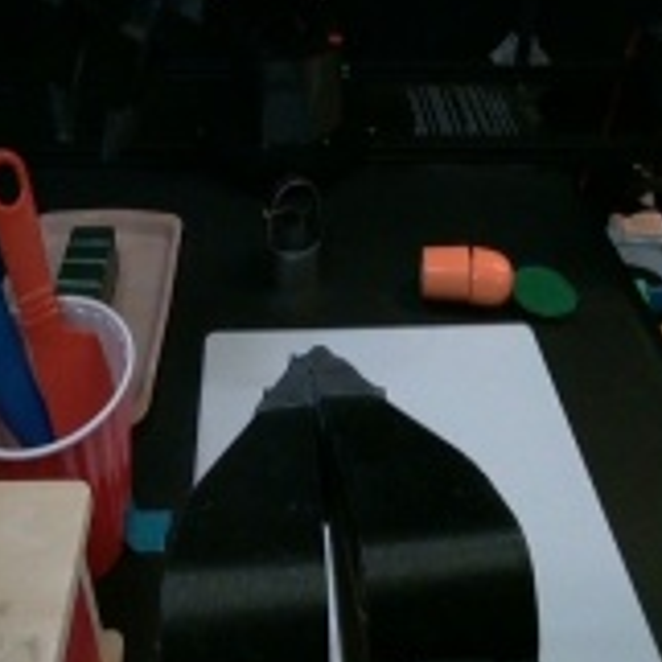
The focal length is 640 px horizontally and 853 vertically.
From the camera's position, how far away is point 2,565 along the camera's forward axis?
248 mm

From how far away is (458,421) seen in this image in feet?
1.54

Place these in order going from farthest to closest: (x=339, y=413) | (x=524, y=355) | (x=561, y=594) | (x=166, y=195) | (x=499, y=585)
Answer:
1. (x=166, y=195)
2. (x=524, y=355)
3. (x=561, y=594)
4. (x=339, y=413)
5. (x=499, y=585)

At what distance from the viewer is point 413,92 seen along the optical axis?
31.38 inches

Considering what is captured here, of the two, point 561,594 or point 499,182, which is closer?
point 561,594

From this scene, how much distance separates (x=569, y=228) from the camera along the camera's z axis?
635 mm

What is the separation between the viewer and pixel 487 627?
73 millimetres

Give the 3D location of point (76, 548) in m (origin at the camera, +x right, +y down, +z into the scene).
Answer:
(-0.103, 0.066, 0.254)

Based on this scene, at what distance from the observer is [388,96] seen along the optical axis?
0.79m

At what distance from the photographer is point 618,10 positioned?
80.3 centimetres

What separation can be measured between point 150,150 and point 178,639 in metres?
0.67

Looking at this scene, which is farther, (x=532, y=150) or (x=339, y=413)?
(x=532, y=150)

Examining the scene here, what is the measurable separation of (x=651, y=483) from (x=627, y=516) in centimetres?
3.3

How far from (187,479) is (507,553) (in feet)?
1.24

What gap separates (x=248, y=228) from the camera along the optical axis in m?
0.62

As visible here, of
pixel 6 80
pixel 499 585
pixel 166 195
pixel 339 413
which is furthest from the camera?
pixel 6 80

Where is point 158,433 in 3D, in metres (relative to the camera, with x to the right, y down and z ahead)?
(-0.125, 0.055, 0.456)

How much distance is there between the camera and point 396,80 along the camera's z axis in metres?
0.82

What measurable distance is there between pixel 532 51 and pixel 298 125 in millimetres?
384

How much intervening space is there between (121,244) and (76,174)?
5.56 inches

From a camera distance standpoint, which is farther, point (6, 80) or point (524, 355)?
point (6, 80)

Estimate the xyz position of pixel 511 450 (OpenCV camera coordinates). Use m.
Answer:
(0.126, 0.062, 0.454)

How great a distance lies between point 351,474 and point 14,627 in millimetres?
194
